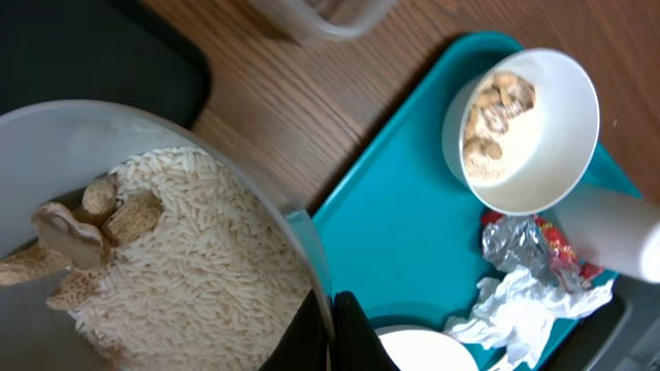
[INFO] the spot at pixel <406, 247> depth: 29.4 cm
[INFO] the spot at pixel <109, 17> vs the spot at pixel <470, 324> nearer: the spot at pixel <109, 17>
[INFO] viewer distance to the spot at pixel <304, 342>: 6.3 cm
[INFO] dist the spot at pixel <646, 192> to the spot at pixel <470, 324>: 24.3 cm
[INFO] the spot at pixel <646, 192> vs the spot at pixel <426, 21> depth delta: 9.7 cm
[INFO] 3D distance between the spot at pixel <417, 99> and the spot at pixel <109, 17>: 21.1 cm
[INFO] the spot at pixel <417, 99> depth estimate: 25.3 cm
